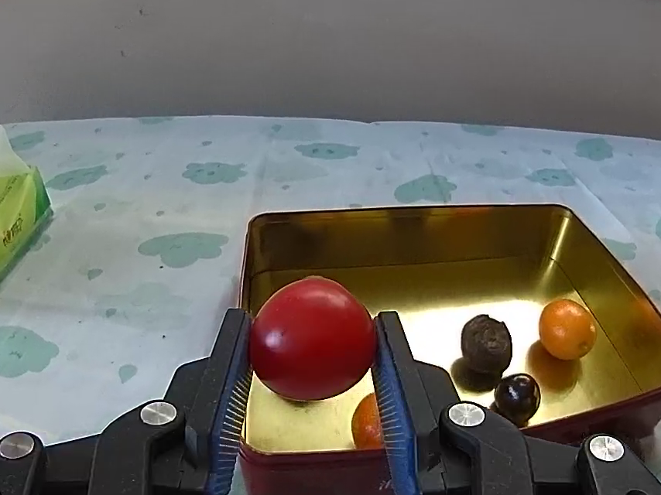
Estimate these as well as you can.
<question>To get the dark wrinkled fruit at pixel (486, 337) sliding away from the red tomato at pixel (314, 337), which side of it do I hit, right or left, camera view?</question>
<answer>left</answer>
<question>A crop window is centered on the dark wrinkled fruit at pixel (486, 337). To re-center it on the red tomato at pixel (314, 337), which way should it slide, right or left?</question>
<answer>left</answer>
